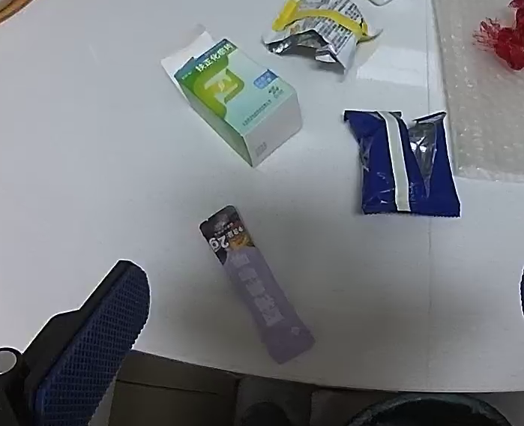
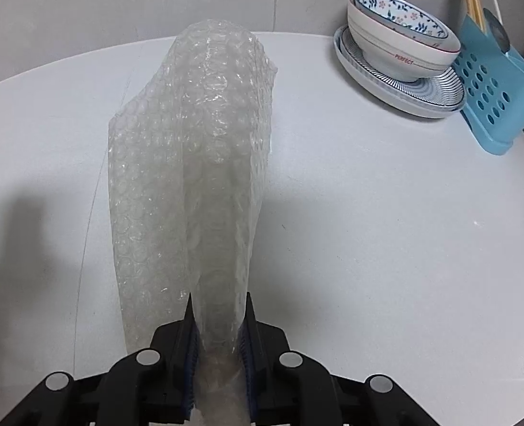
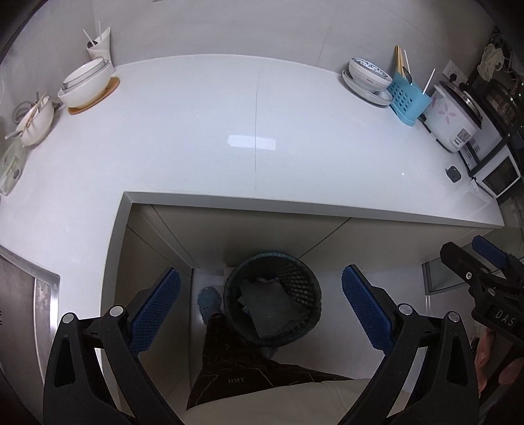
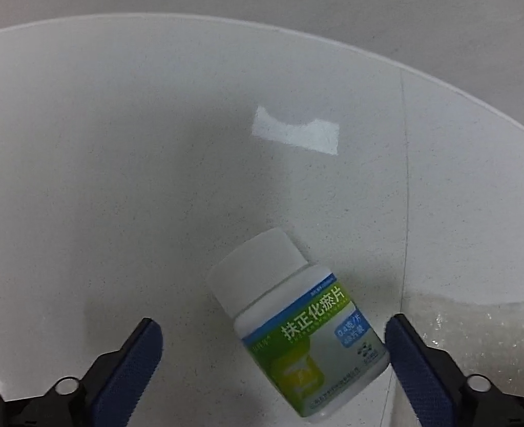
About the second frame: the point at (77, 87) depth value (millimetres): 322
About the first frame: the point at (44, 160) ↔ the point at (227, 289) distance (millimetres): 183
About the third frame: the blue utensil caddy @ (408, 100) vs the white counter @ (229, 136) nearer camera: white counter
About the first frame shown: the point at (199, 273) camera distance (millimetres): 298
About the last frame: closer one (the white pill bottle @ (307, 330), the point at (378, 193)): white pill bottle @ (307, 330)
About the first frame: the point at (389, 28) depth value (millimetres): 370
